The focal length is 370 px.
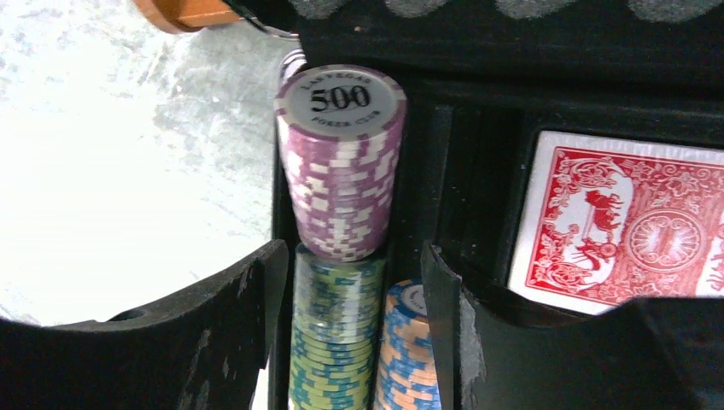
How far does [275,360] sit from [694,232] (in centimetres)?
18.0

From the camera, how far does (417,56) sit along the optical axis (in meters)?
0.127

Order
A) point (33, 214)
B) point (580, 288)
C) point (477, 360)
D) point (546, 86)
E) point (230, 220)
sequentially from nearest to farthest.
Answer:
point (477, 360), point (546, 86), point (580, 288), point (230, 220), point (33, 214)

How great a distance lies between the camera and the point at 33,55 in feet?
0.817

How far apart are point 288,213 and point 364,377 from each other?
8.1 centimetres

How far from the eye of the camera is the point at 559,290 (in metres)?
0.140

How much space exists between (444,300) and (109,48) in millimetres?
249

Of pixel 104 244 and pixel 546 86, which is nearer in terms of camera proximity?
pixel 546 86

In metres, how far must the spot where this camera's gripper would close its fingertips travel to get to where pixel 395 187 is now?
0.032

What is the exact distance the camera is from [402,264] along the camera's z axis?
0.163m

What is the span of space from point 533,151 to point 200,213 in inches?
7.44

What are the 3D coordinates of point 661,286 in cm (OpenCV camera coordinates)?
(10.2, 2.9, 12.8)

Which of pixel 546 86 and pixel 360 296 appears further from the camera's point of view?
pixel 360 296

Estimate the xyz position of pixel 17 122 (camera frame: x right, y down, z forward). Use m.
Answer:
(-0.257, -0.059, 0.268)

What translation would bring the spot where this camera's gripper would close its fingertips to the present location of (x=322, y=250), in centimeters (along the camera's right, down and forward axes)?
(-1.3, 0.0, -0.3)

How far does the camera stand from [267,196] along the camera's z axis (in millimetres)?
207

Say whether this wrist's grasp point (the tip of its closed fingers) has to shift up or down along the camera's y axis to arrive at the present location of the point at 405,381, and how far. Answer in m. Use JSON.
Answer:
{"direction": "down", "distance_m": 0.052}

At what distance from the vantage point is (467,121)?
0.155 m

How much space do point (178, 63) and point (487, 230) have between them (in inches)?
7.48

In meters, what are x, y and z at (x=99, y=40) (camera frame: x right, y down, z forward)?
(-0.166, -0.100, 0.226)

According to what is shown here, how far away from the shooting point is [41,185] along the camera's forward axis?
274mm

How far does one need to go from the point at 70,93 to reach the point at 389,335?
26.1 cm

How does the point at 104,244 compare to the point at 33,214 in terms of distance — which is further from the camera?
the point at 33,214

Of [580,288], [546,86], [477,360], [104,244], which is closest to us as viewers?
[477,360]

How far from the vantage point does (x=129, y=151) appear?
236 mm

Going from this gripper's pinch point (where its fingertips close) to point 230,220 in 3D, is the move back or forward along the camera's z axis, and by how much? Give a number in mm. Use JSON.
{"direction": "forward", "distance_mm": 70}

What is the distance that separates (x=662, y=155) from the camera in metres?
0.120
